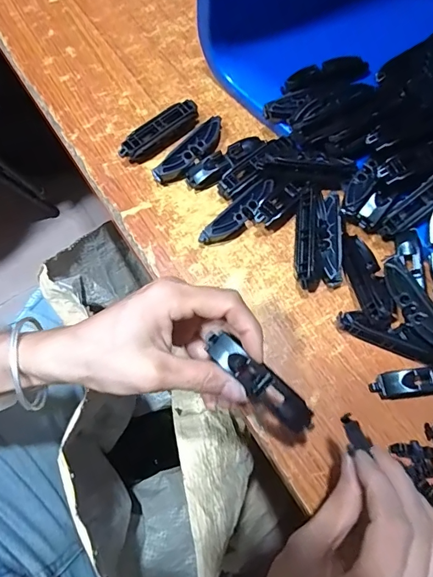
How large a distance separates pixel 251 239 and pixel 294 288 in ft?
0.175

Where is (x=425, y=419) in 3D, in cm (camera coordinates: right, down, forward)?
(15.0, 9.4, 30.8)

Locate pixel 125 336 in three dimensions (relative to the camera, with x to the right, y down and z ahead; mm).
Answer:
(-49, 25, 229)

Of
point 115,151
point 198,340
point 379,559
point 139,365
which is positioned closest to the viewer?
point 379,559

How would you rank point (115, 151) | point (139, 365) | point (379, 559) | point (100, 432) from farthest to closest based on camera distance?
point (100, 432), point (115, 151), point (139, 365), point (379, 559)

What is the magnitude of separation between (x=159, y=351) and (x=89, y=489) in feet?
0.759

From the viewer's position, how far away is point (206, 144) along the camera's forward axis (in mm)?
358

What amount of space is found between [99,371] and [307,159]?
0.749ft

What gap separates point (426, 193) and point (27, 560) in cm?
43.3

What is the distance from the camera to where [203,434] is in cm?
37.2

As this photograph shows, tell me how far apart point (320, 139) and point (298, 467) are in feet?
0.809

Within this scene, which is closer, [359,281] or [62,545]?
[359,281]

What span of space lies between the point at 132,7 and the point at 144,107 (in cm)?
12.8

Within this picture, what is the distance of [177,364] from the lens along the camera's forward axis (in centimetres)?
23.9

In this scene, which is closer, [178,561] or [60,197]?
[178,561]

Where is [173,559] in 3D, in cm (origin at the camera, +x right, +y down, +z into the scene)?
(-4.2, 26.4, 42.9)

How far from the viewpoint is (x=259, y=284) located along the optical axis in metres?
0.338

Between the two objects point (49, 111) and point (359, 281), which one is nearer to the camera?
point (359, 281)

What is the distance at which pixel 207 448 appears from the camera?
1.196ft

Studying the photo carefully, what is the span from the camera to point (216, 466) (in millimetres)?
359

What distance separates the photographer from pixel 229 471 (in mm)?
372

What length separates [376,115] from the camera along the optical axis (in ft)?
1.087

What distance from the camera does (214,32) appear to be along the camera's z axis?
1.178ft
